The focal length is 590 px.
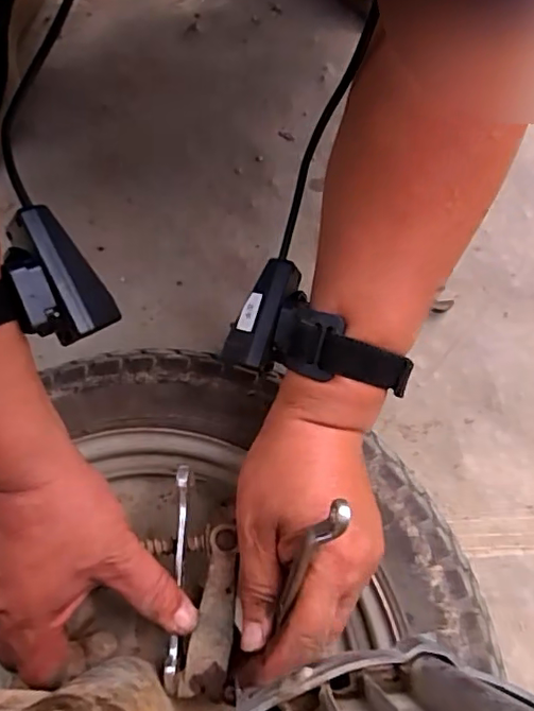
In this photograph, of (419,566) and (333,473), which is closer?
(333,473)

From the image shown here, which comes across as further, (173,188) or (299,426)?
(173,188)

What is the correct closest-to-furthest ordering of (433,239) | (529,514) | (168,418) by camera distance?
(433,239)
(168,418)
(529,514)

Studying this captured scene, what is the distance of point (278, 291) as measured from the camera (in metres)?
0.351

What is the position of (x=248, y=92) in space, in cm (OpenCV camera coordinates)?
(-1.7, -25.0, 54.3)

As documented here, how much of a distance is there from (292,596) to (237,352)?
13.8 cm

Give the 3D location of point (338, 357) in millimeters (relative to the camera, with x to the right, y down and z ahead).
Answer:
(37, 0, 313)

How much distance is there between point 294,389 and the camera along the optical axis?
0.325 meters

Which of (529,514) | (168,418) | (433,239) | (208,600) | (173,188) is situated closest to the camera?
(433,239)

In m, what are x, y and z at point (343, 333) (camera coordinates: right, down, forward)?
(0.040, -0.012, 0.310)

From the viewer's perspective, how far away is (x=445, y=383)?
0.474 meters

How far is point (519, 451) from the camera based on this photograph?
1.538ft

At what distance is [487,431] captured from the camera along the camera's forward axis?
0.472 m

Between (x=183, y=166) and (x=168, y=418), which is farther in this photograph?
(x=183, y=166)

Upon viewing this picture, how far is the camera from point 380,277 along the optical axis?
30.0 cm

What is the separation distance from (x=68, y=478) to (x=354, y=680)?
0.186 metres

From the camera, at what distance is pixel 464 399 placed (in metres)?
0.475

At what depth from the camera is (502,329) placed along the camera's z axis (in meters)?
0.489

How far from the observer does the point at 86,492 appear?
30.8 centimetres

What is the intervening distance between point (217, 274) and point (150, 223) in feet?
0.251

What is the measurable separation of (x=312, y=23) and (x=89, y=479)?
18.98 inches

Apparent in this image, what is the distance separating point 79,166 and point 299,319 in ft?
1.004

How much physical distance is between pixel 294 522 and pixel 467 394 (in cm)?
23.4
